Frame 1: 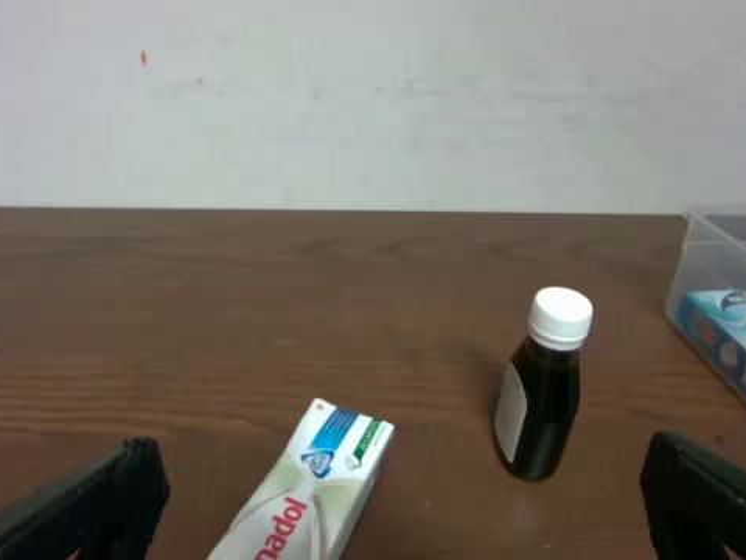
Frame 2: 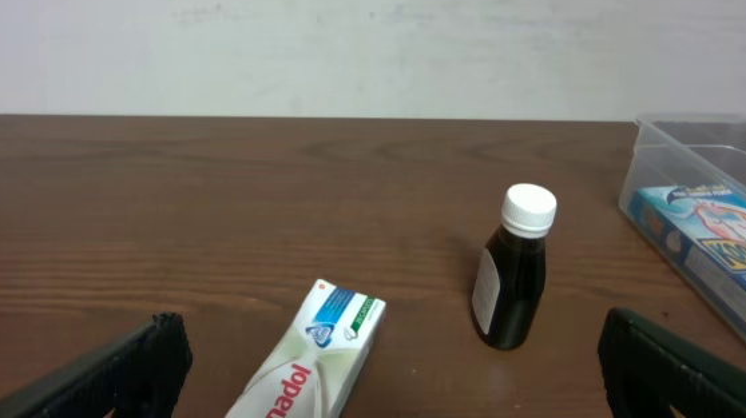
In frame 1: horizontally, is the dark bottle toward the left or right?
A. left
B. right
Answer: B. right
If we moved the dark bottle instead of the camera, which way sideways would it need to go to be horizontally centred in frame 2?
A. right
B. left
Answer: B. left
